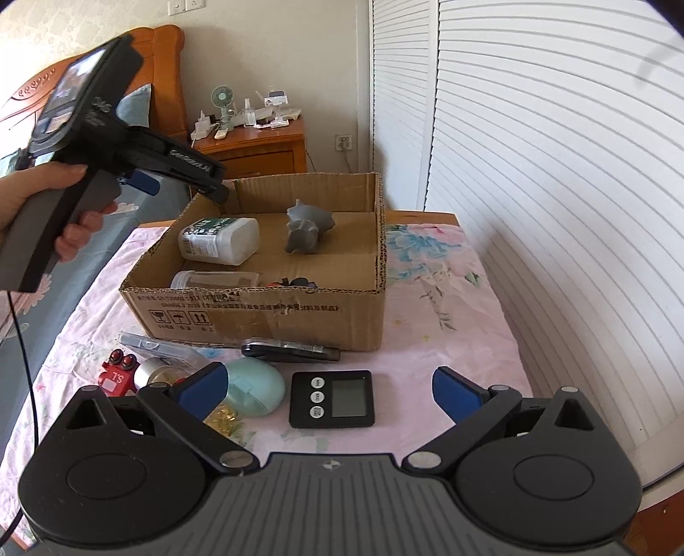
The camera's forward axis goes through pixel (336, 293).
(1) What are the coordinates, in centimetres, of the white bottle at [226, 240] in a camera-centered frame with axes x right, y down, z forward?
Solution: -11.3, -5.8, 33.1
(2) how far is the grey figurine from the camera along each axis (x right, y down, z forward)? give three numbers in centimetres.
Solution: -2.6, -7.6, 35.0
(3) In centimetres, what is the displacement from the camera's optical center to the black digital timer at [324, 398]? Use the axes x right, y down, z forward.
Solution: -0.5, 8.6, 25.1
